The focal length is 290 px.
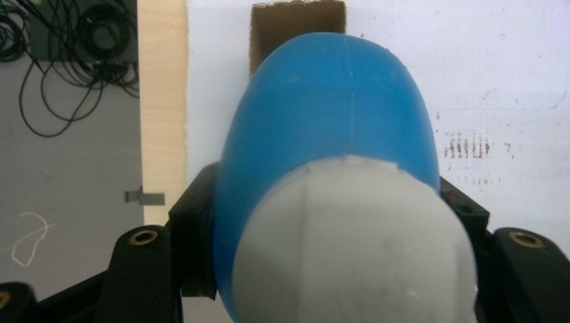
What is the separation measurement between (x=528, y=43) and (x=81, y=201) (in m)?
1.47

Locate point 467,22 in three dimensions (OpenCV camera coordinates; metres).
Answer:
(0.285, -0.218, 0.453)

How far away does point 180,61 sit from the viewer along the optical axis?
0.48m

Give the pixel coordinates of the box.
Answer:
(296,31)

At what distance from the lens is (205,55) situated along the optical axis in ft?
1.54

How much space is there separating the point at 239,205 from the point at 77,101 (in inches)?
54.06

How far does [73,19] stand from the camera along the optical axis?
42.70 inches

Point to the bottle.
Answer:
(330,127)

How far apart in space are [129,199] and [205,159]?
0.567 feet

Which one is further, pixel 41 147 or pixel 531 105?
pixel 41 147

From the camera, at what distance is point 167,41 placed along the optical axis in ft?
1.57

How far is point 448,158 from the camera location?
0.47m

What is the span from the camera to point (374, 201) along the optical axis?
0.213ft

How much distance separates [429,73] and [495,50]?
107 mm

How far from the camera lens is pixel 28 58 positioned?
3.744 ft

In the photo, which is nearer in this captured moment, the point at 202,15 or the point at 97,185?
the point at 202,15

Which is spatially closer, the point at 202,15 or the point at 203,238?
the point at 203,238

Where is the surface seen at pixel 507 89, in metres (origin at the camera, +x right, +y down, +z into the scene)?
(0.352, -0.115, 0.458)

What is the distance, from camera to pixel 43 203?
3.928 feet
